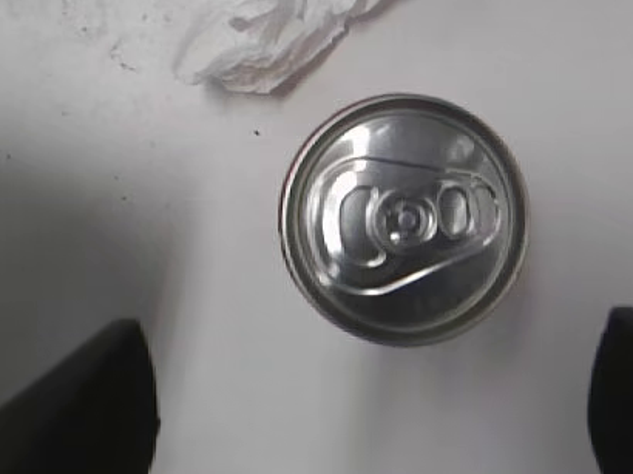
Quick one: gripper-relative move to the tissue near (261, 27), all three components?

3.7 centimeters to the left; 2.5 centimeters up; 17.0 centimeters forward.

Vertically, in the gripper's view, how far is the can from the jaws' center line?

1.1 centimeters up.

What left-right shift would put the TCP in line with the can?

0.7 centimeters to the right.

How far does the TCP still need to travel forward to reach the level of the can?

4.8 centimeters.

